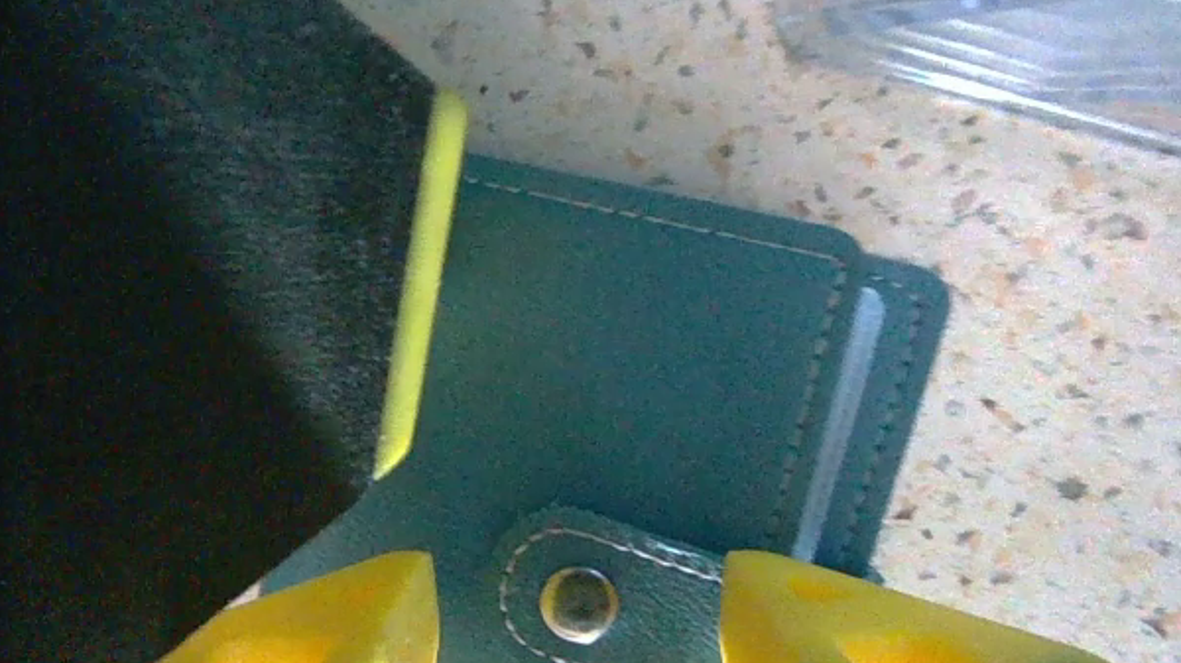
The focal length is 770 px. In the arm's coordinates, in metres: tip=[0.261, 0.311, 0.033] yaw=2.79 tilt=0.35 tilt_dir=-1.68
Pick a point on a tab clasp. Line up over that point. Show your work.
Tab clasp: at (648, 622)
Going straight down, the gripper lands at: (579, 576)
Gap right in the image ≈ 0.009 m
Gap up in the image ≈ -0.006 m
Image right, in the arm's axes = (cos(yaw), sin(yaw)) = (cos(2.79), sin(2.79)) = (-0.939, 0.344)
Image up, in the arm's axes = (-sin(yaw), cos(yaw)) = (-0.344, -0.939)
Move = gap right × image right + gap up × image up = 0.009 × (-0.939, 0.344) + (-0.006) × (-0.344, -0.939) = (-0.006, 0.009) m
Target = tip + move = (0.261, 0.311) + (-0.006, 0.009) = (0.255, 0.320) m
Distance to move = √((-0.006)² + 0.009²) = 0.011 m
Lined up already (within 0.02 m)? 0.011 < 0.02, so yes
